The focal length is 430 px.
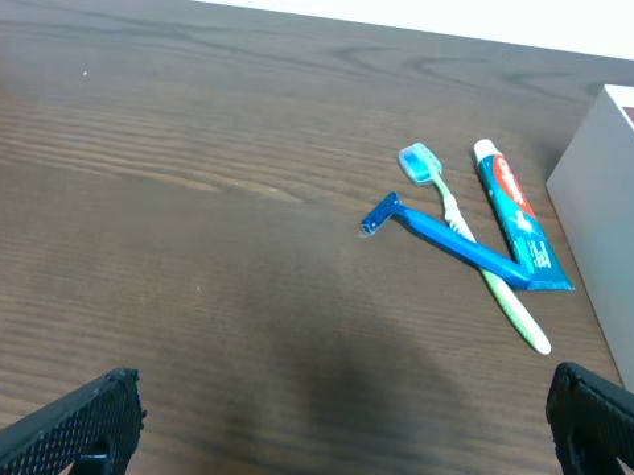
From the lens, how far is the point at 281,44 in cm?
49.4

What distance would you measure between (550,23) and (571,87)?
0.375ft

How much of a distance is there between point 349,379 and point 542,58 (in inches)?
19.41

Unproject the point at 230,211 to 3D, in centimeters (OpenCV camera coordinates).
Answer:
(-6.1, -1.8, 30.8)

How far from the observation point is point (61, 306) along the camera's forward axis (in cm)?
25.0

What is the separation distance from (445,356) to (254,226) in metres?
0.151

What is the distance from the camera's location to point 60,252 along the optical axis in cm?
27.5

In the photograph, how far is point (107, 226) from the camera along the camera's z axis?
0.293 metres

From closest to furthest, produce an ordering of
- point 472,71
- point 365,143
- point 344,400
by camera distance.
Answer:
point 344,400, point 365,143, point 472,71

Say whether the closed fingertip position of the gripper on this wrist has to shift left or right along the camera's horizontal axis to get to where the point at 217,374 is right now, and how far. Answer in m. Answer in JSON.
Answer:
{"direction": "left", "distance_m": 0.056}

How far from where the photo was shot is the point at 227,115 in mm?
389

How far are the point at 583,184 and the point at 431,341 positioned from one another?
0.162 meters

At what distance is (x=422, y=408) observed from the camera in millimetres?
220

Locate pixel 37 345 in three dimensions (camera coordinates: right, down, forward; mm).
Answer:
(-149, 57, 233)

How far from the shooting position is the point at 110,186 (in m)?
0.319

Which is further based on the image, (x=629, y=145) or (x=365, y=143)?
(x=365, y=143)

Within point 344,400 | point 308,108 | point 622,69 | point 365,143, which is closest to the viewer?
point 344,400

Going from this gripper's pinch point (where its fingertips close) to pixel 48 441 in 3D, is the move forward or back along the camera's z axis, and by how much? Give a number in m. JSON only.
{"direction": "back", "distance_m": 0.025}

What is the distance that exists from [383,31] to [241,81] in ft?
0.724

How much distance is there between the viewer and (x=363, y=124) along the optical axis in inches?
15.45

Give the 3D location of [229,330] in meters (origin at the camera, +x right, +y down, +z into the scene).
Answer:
(-0.049, 0.053, 0.245)

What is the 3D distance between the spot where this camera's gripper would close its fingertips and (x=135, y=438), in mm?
46

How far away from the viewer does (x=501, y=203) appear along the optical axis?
1.013 feet

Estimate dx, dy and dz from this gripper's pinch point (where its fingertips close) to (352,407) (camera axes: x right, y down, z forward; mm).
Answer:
(15, 53, 124)

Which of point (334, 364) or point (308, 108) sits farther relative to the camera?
point (308, 108)

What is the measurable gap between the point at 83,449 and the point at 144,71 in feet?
1.398

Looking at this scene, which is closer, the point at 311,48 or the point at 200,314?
the point at 200,314
